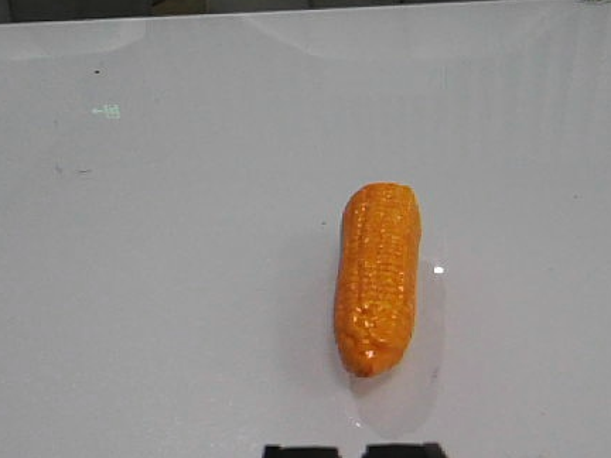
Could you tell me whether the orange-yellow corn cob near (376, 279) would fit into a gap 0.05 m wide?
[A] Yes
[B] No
[A]

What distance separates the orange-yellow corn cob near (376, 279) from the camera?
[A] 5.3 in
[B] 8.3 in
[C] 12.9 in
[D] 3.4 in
[C]

